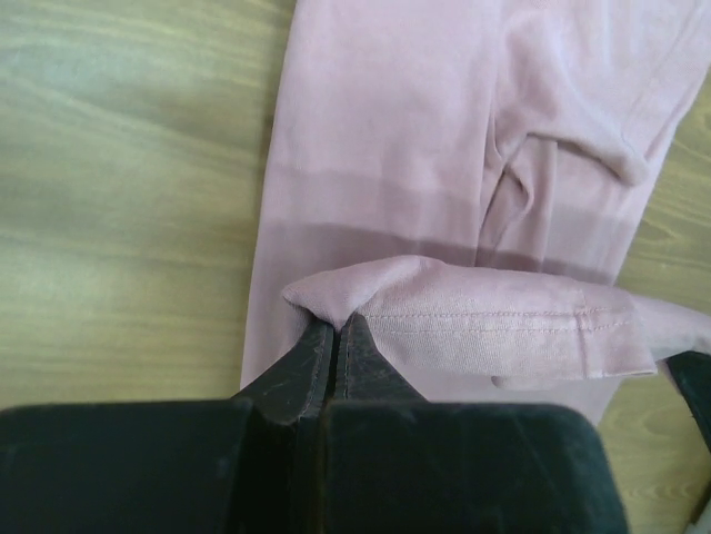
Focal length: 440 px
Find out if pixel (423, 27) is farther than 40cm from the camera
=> no
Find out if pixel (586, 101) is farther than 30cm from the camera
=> no
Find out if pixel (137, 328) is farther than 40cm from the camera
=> no
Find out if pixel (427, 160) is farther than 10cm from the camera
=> yes
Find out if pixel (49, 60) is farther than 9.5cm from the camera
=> yes
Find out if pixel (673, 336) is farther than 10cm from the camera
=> yes
